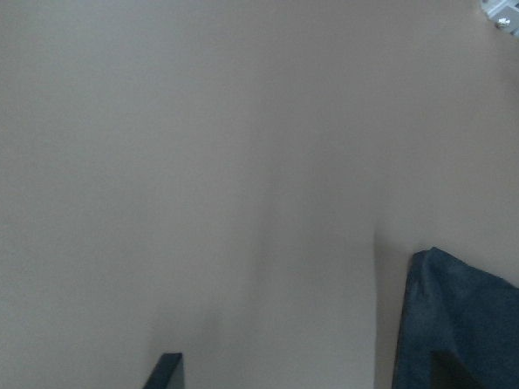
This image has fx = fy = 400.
Ignoring sideways offset, the fabric at (461, 310) is ahead of the fingertips along the tool axis by 9.9 centimeters.
Measured left/right from the fingertips, the fabric at (461, 310) sits 10.8 centimeters to the right.
